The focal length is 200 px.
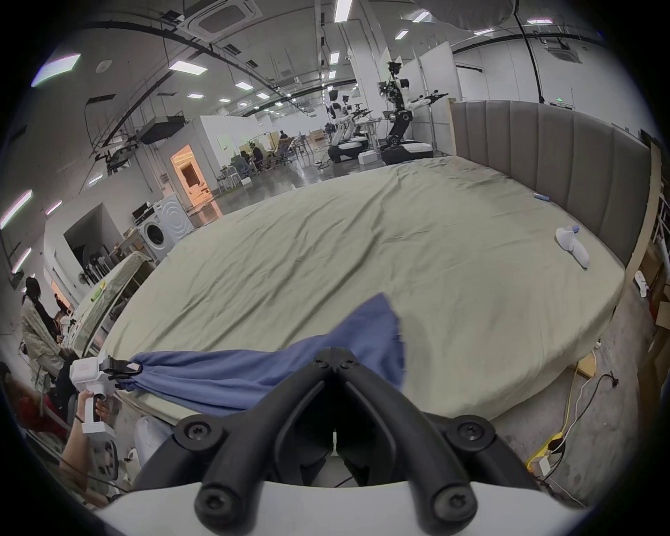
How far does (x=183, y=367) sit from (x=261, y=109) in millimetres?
9261

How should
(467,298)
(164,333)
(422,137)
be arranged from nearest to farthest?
1. (467,298)
2. (164,333)
3. (422,137)

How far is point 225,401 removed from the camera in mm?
223

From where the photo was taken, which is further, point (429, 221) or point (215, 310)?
point (429, 221)

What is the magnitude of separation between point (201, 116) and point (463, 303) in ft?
28.01

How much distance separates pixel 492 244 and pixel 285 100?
8.95 metres

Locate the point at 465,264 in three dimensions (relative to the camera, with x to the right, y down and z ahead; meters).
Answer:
(0.256, -0.008, 0.335)

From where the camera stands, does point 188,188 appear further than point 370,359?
Yes

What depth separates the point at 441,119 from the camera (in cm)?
223.5

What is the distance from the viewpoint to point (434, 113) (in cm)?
230.7

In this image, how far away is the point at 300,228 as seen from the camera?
0.63 m

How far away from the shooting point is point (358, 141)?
141.70 inches

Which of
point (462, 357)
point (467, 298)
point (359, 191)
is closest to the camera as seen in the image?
point (462, 357)

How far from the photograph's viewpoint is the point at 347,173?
9.851 feet

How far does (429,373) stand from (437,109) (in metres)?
3.62

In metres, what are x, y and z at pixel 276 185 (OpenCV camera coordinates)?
(-1.250, -1.779, 3.878)

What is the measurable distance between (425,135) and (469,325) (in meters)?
4.01

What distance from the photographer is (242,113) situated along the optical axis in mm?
6036

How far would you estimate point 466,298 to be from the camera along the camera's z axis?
0.925 feet

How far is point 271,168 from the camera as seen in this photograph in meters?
6.23

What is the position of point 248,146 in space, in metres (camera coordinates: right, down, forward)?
(-3.368, -4.760, 6.343)

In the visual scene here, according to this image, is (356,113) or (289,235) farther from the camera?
(356,113)

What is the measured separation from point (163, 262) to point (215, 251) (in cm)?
59.7
